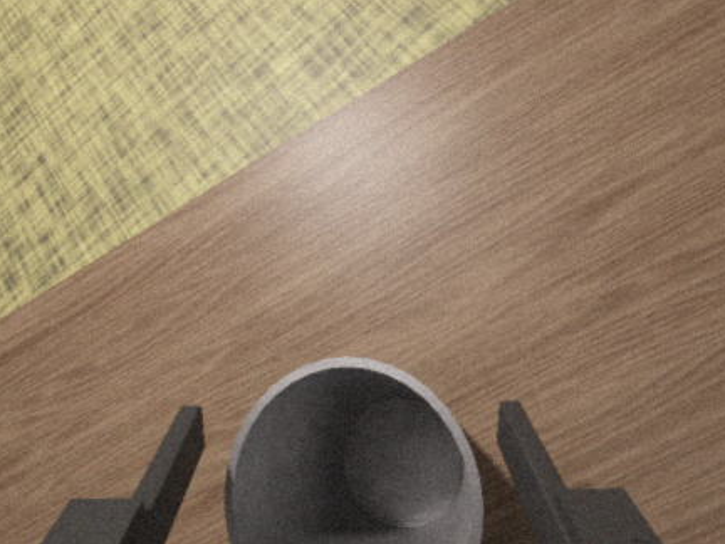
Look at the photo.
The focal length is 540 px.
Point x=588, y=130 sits 24.0 cm from the camera.
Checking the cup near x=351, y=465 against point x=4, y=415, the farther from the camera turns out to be point x=4, y=415.
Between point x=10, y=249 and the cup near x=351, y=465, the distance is 25.0 cm.
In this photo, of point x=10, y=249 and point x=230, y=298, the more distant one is point x=10, y=249.
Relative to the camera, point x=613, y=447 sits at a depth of 21.6 cm.
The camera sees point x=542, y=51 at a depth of 25.4 cm.
